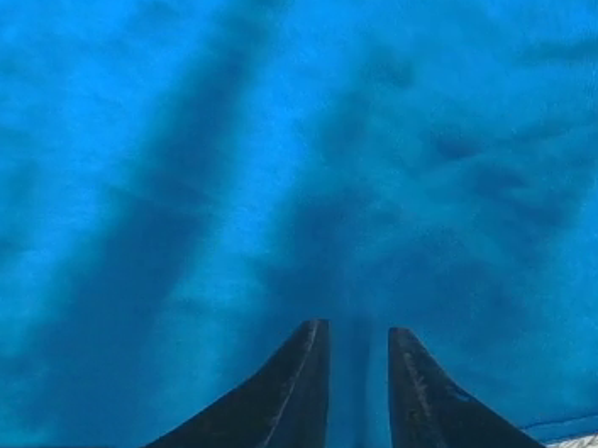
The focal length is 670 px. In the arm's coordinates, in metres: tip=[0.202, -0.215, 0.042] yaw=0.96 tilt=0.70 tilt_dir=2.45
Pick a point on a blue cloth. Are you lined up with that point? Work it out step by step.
Blue cloth: pixel (178, 100)
Spot straight below the gripper: (351, 311)
Error right in the image ≈ -0.042 m
Error up in the image ≈ 0.053 m
Image right, in the arm's axes = (cos(yaw), sin(yaw)) = (cos(0.96), sin(0.96)) = (0.574, 0.819)
Image up, in the arm's axes = (-sin(yaw), cos(yaw)) = (-0.819, 0.574)
Move = error right · image right + error up · image up = -0.042 · (0.574, 0.819) + 0.053 · (-0.819, 0.574) = (-0.068, -0.004) m
Goal = tip + move = (0.202, -0.215) + (-0.068, -0.004) = (0.134, -0.219) m
Length of the move = √((-0.068)² + (-0.004)²) = 0.068 m
Lined up (within 0.02 m)? 0.068 ≥ 0.02, so no
